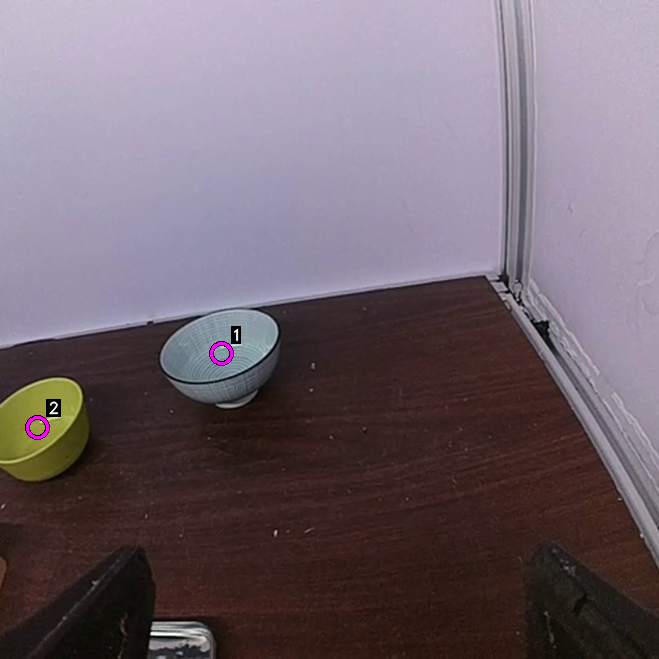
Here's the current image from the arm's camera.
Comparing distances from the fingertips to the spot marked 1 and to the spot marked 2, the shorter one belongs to the spot marked 1.
